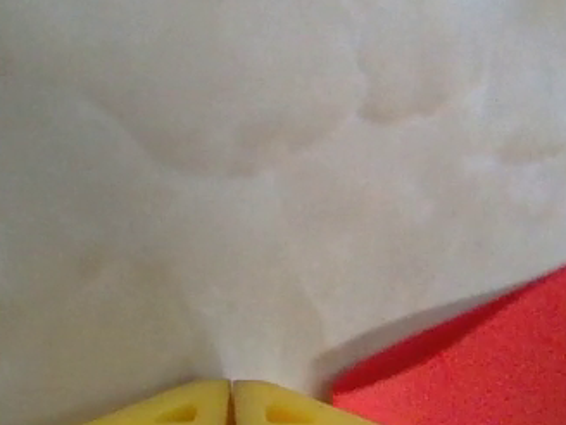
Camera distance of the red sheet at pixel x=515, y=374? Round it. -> 15 cm
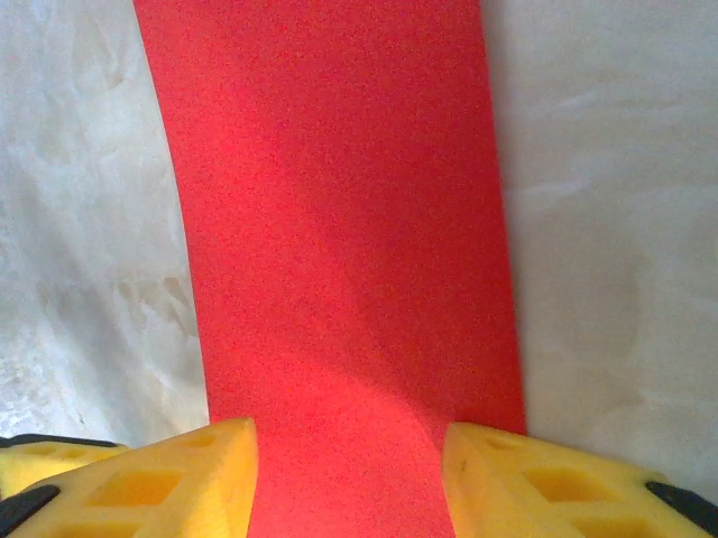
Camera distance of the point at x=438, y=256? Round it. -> 8 cm
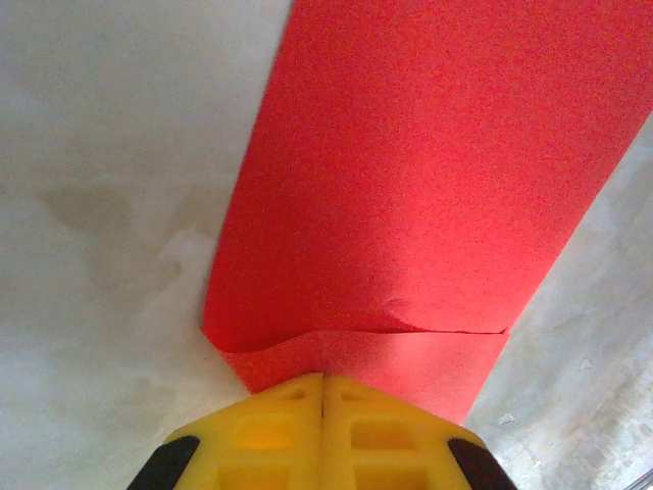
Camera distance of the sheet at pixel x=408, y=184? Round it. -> 8 cm
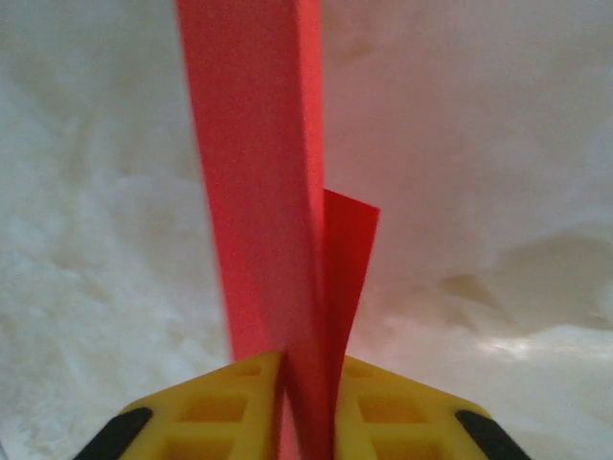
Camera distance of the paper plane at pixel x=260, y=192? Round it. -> 12 cm
